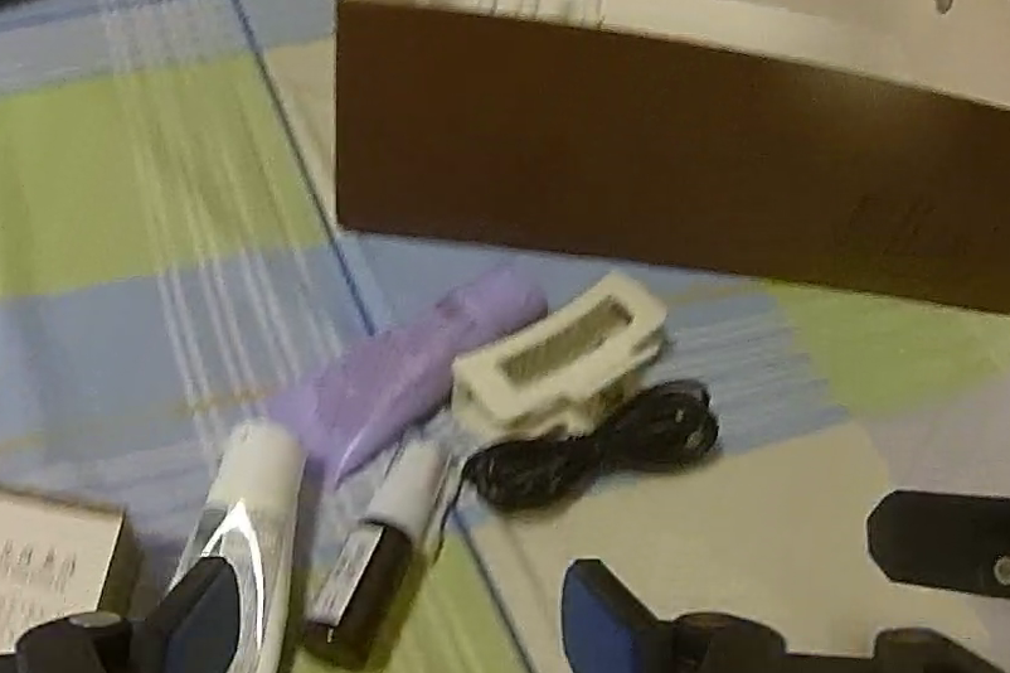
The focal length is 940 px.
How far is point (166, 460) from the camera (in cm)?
33.2
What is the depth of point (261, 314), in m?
0.38
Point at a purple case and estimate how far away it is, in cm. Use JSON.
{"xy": [413, 369], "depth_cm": 34.2}
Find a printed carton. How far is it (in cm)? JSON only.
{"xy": [24, 557], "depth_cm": 26.6}
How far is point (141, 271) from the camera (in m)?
0.39
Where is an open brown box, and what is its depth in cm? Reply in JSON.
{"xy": [679, 168], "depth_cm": 35.3}
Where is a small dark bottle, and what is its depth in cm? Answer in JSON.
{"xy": [372, 557], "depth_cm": 29.1}
